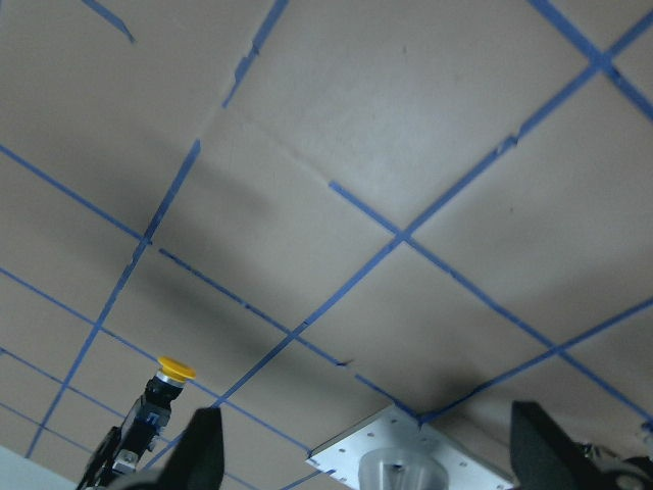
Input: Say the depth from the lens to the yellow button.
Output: Around 53.3 cm.
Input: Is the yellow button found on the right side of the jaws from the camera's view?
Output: No.
